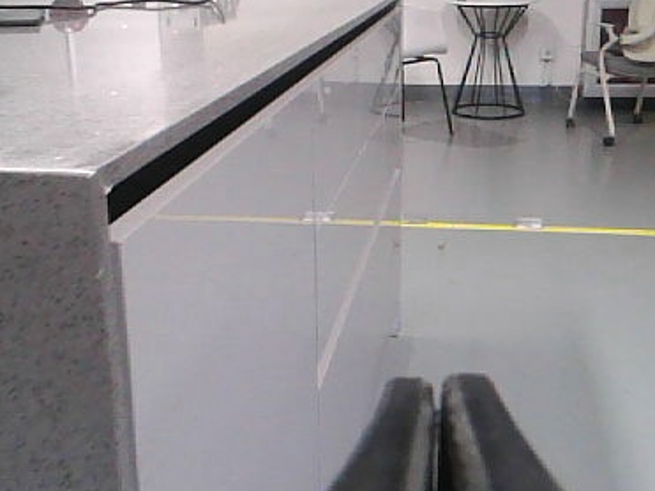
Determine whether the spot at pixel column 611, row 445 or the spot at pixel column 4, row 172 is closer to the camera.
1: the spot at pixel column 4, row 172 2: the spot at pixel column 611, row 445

1

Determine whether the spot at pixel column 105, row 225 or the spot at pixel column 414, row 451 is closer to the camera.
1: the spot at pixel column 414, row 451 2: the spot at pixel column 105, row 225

1

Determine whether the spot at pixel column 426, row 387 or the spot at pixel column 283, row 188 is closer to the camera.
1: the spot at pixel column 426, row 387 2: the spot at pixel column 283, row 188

1

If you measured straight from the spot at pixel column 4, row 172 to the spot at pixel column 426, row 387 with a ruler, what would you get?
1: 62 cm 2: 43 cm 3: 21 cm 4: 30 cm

2

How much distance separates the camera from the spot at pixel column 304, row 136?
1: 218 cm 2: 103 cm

2

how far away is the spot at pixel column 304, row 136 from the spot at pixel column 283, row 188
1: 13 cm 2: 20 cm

1

